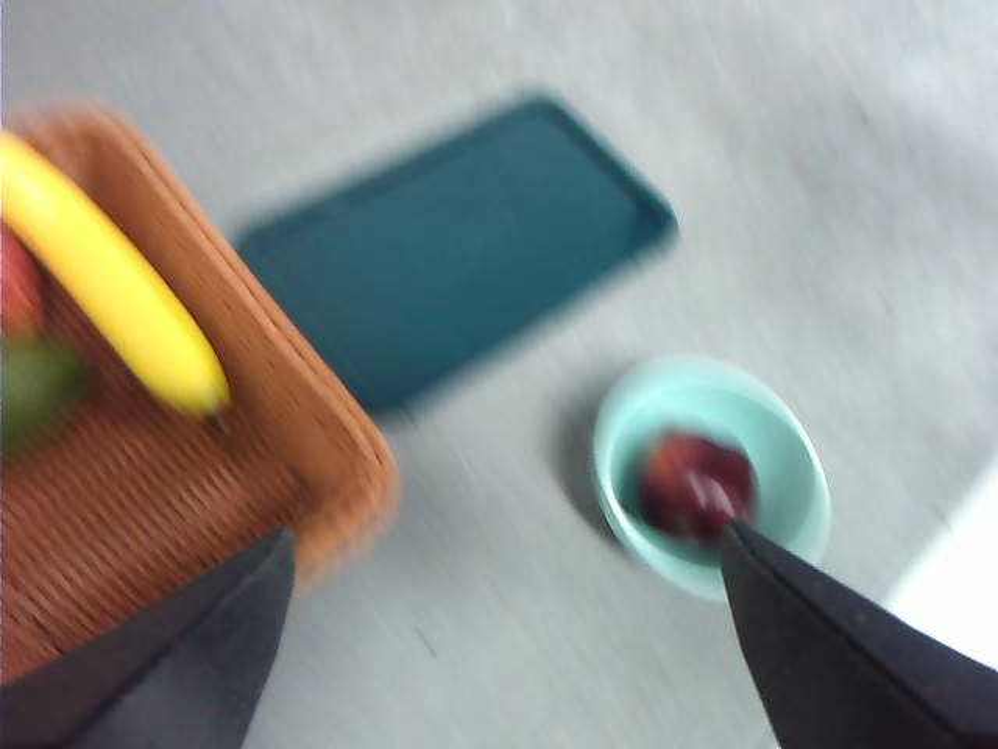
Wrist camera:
How far forward must the end effector still travel before its fingertips draw even with the plum at (696, 484), in centimetres? Leave out the unit.
Answer: 21.3
How far do I shift left or right to line up with the plum at (696, 484), in centimetres? Leave out the unit. Use signs: + is right.
Answer: +9.3
